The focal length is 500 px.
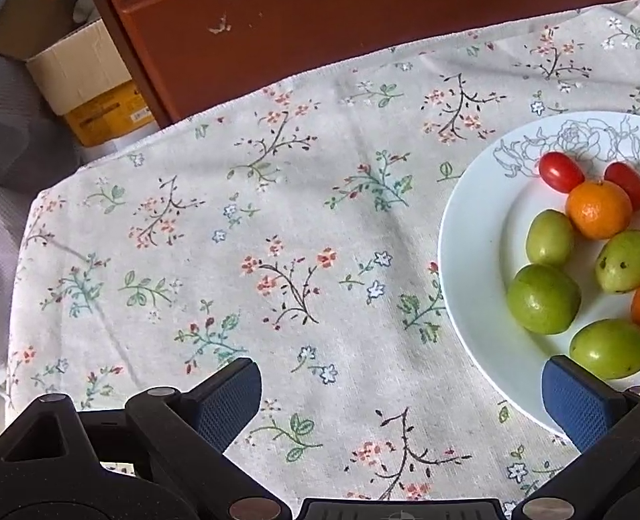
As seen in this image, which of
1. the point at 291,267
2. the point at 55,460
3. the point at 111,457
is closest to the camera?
the point at 55,460

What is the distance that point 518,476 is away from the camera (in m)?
0.19

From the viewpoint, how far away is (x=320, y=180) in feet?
0.98

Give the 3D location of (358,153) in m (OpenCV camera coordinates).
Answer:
(0.023, -0.066, 0.306)

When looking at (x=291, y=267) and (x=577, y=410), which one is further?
(x=291, y=267)

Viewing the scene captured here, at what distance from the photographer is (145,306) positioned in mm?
284

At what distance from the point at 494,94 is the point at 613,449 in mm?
273

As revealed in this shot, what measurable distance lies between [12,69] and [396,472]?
0.49m

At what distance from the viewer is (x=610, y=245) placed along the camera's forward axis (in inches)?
8.06

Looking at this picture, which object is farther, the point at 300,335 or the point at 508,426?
the point at 300,335

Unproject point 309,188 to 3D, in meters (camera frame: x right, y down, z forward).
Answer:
(-0.007, -0.043, 0.298)

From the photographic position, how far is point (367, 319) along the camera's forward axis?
0.797ft

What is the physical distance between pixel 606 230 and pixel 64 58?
0.47 m

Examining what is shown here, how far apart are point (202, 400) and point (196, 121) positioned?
0.28 meters

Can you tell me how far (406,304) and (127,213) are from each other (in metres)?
0.20

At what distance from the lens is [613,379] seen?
182 millimetres

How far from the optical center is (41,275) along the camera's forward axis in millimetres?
317

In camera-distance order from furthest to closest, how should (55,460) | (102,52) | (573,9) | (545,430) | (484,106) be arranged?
(102,52) > (573,9) > (484,106) > (545,430) > (55,460)

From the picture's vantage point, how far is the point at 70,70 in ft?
1.39

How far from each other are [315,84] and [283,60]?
1.14 inches

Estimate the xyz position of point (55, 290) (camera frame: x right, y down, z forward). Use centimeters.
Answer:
(-18.1, 2.2, 30.6)

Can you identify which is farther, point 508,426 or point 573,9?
point 573,9

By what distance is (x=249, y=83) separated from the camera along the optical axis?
34.4 cm
